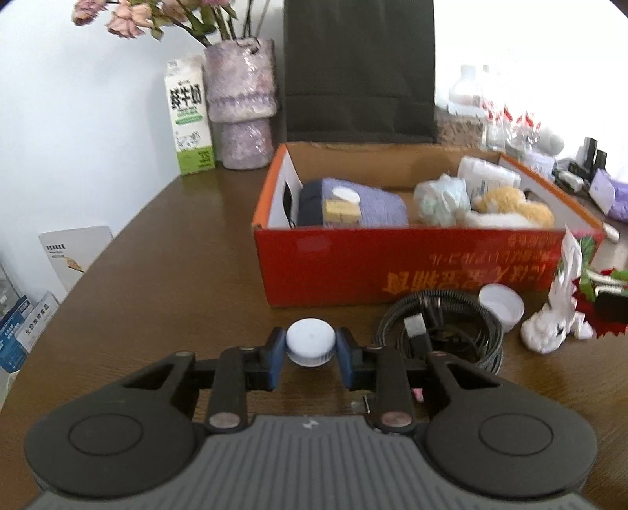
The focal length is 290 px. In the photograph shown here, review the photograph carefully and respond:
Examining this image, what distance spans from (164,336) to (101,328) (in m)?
0.073

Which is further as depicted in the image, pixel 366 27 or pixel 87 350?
pixel 366 27

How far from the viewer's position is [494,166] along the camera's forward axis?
30.3 cm

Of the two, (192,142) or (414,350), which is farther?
(192,142)

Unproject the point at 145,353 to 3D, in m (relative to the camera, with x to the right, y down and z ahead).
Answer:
(-0.126, 0.069, 0.189)

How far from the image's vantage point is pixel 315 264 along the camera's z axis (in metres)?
0.195

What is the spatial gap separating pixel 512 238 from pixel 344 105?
36.8cm

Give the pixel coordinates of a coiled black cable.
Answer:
[440, 334]

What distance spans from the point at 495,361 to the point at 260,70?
0.503m

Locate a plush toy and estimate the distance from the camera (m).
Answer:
(509, 208), 0.249 m

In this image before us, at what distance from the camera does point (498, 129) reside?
0.457 m

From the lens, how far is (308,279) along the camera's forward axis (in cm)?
20.3

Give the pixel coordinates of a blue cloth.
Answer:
[365,206]

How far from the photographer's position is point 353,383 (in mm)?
96

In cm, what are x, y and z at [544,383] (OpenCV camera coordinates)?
(16.5, 8.5, 14.5)

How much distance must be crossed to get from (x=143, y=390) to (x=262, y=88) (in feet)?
1.601

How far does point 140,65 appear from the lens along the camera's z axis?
0.465 m

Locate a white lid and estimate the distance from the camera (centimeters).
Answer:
(502, 306), 19.1 centimeters

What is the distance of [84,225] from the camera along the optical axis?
28.29 inches

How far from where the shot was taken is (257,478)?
41 millimetres

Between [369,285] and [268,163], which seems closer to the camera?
[369,285]

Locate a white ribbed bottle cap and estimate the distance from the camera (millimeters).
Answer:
[310, 342], 137 millimeters

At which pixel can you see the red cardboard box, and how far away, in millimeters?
(393, 267), 195 millimeters
